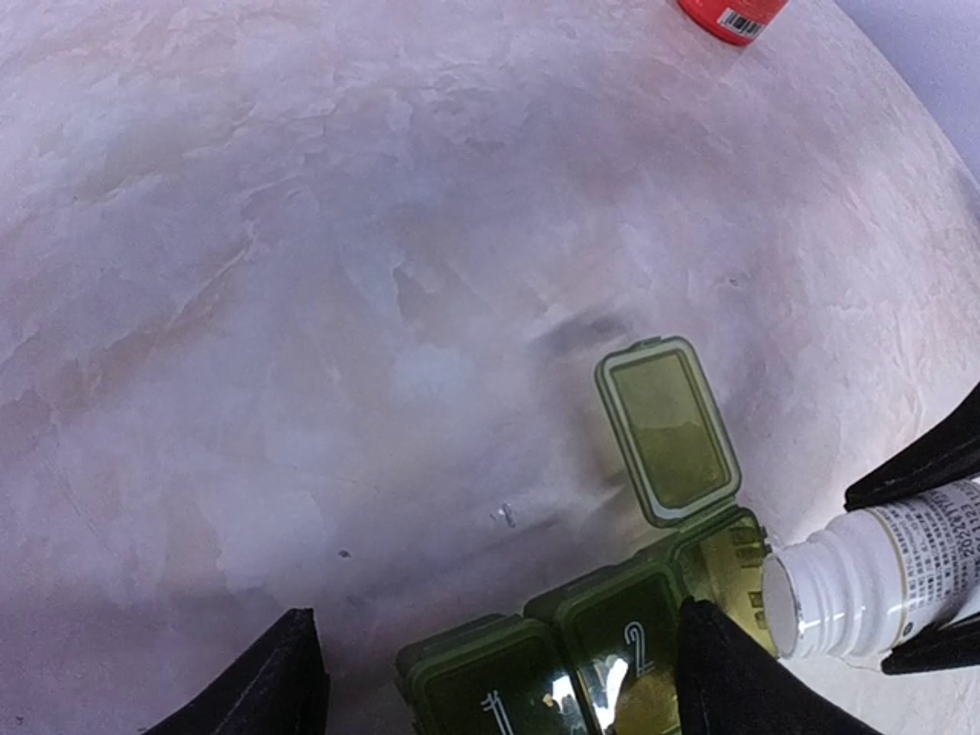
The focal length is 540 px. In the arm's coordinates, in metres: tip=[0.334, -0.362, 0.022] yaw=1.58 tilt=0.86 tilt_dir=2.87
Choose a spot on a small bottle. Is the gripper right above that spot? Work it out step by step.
Small bottle: at (890, 570)
Spot straight below the gripper: (498, 635)
Error right in the image: about 0.067 m
Error up in the image: about 0.004 m
Image right, in the arm's axes = (cos(yaw), sin(yaw)) = (cos(1.58), sin(1.58)) = (-0.009, 1.000)
Image up, in the arm's axes = (-sin(yaw), cos(yaw)) = (-1.000, -0.009)
Move = error right * image right + error up * image up = 0.067 * (-0.009, 1.000) + 0.004 * (-1.000, -0.009) = (-0.005, 0.067) m
New position = tip + move = (0.334, -0.362) + (-0.005, 0.067) = (0.329, -0.295) m
Distance to move = sqrt((-0.005)^2 + 0.067^2) = 0.067 m
Lined up (within 0.02 m)? 0.067 >= 0.02, so no
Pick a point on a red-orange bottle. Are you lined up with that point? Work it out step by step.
Red-orange bottle: at (726, 22)
Spot straight below the gripper: (498, 635)
Error right in the image: about 0.128 m
Error up in the image: about 0.255 m
Image right, in the arm's axes = (cos(yaw), sin(yaw)) = (cos(1.58), sin(1.58)) = (-0.009, 1.000)
Image up, in the arm's axes = (-sin(yaw), cos(yaw)) = (-1.000, -0.009)
Move = error right * image right + error up * image up = 0.128 * (-0.009, 1.000) + 0.255 * (-1.000, -0.009) = (-0.256, 0.126) m
New position = tip + move = (0.334, -0.362) + (-0.256, 0.126) = (0.078, -0.236) m
Distance to move = sqrt((-0.256)^2 + 0.126^2) = 0.285 m
Lined up (within 0.02 m)? 0.285 >= 0.02, so no
